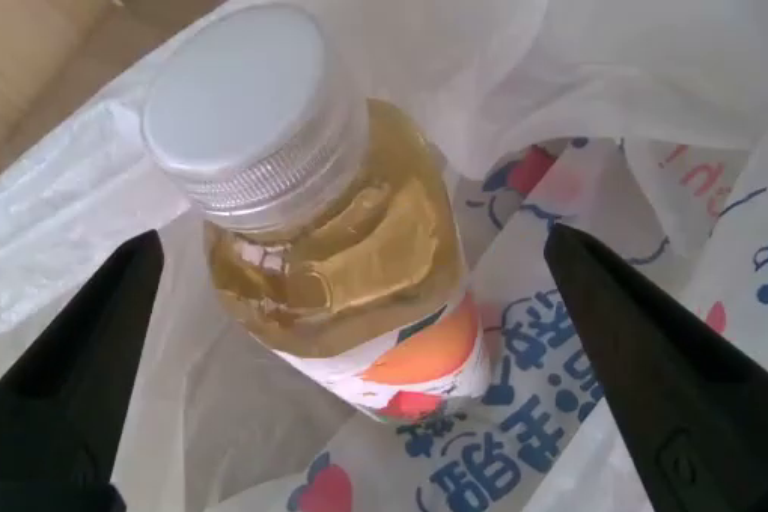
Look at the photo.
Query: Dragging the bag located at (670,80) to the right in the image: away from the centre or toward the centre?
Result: away from the centre
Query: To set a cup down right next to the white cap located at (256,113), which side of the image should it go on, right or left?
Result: left
